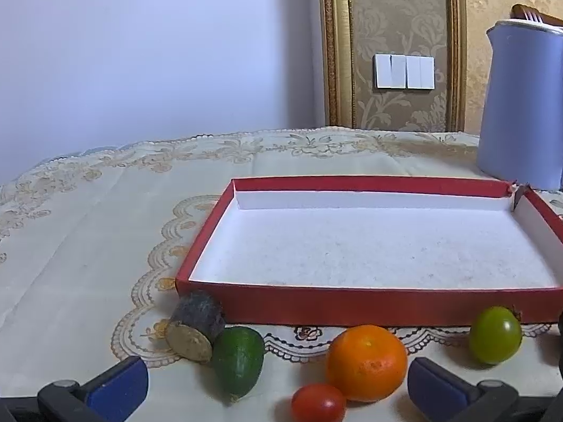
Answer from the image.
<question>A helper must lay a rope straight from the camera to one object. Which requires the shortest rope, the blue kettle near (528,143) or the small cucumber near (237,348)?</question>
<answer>the small cucumber</answer>
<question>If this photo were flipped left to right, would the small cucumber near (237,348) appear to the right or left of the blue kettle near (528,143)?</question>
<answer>right</answer>
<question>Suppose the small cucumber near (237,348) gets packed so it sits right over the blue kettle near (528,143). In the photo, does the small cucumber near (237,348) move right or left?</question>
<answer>right</answer>
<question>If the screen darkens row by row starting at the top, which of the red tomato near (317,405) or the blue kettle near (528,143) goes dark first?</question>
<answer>the blue kettle</answer>
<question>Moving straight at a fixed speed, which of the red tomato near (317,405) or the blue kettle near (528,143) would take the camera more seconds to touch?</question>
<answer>the blue kettle</answer>
